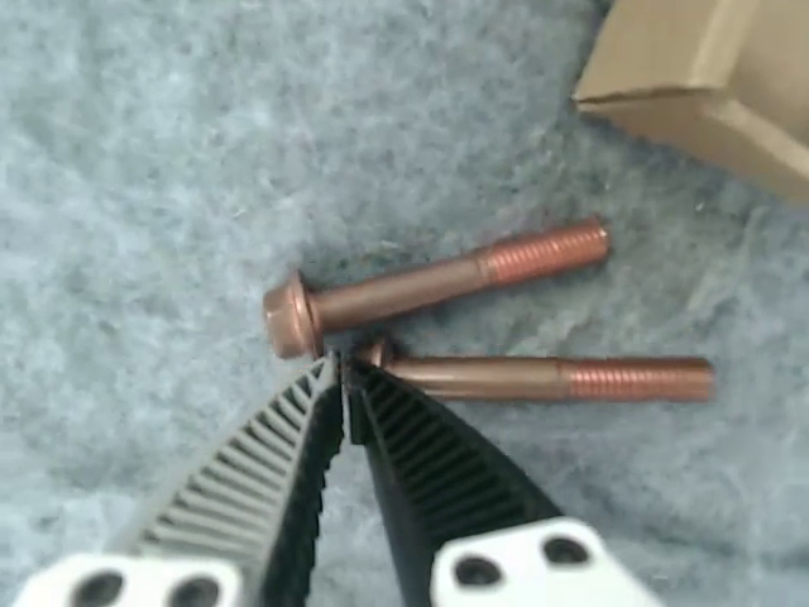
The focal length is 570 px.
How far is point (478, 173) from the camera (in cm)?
11.9
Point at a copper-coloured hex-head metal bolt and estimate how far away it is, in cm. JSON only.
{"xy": [298, 315], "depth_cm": 11.5}
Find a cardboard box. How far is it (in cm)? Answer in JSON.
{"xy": [703, 76], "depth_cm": 7.7}
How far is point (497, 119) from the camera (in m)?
0.116
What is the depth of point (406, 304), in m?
0.120
